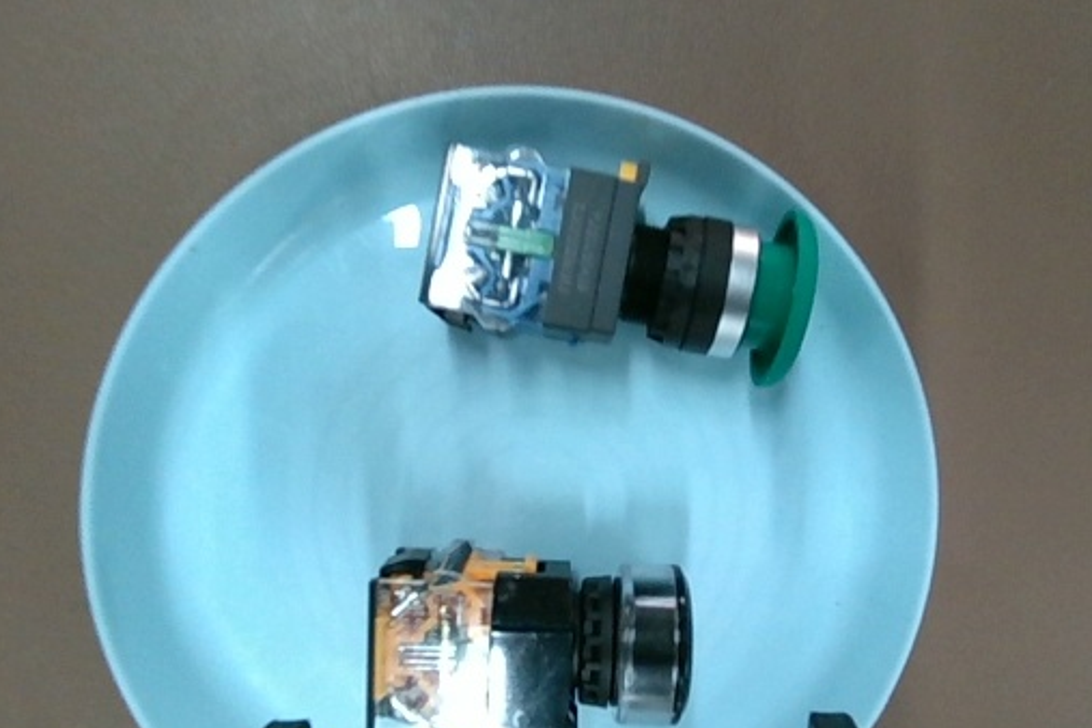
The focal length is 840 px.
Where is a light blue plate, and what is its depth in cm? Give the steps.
Position in the image: (298, 425)
Opposite edges: (82, 505), (935, 505)
Span in the image = 935 - 82 = 853 px
True span ≈ 18.3 cm
Distance from the camera = focal length * true span / span in the image = 840 * 18.3 / 853 = 18.0 cm
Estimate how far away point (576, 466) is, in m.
0.198
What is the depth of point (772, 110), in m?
0.199
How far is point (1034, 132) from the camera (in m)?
0.207
